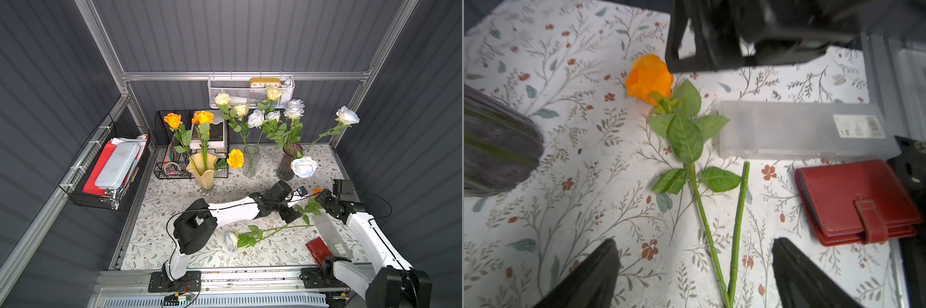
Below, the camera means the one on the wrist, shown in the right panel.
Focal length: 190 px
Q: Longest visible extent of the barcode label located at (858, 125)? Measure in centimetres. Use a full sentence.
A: In real life, the barcode label located at (858, 125) is about 5.3 centimetres long.
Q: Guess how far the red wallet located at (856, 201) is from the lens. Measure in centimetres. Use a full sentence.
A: Relative to the camera, the red wallet located at (856, 201) sits at a depth of 19.1 centimetres.
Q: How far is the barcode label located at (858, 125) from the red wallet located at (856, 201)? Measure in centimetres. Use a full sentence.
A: A straight line from the barcode label located at (858, 125) to the red wallet located at (856, 201) would be 9.0 centimetres long.
